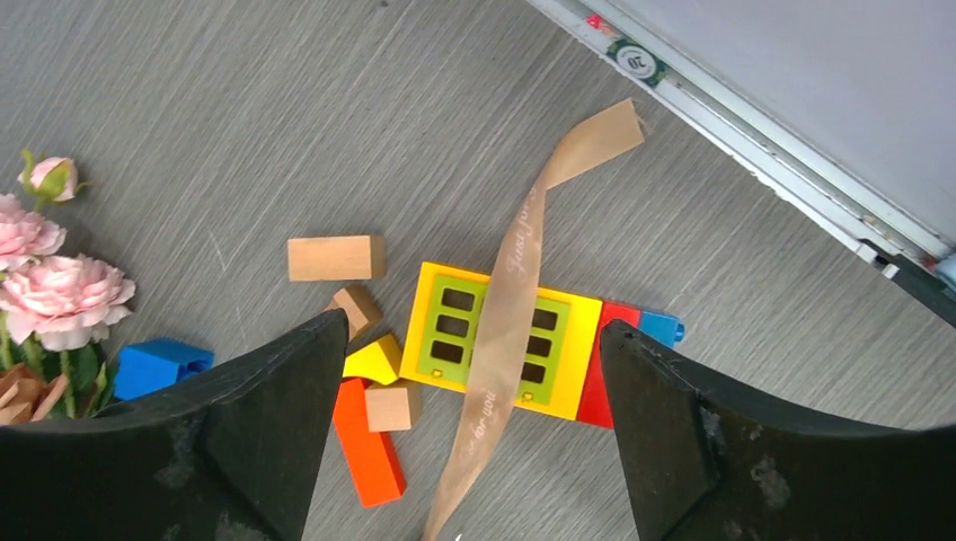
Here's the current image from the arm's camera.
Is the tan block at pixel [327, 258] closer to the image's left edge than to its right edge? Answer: yes
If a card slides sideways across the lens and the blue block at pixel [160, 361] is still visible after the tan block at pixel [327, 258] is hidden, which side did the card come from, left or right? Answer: right
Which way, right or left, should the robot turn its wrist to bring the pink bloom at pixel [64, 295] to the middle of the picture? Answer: left
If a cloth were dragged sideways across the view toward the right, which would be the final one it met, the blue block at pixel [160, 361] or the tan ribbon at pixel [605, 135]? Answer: the tan ribbon
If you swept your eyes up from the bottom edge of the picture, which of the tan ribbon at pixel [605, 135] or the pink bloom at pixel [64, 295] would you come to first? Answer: the pink bloom
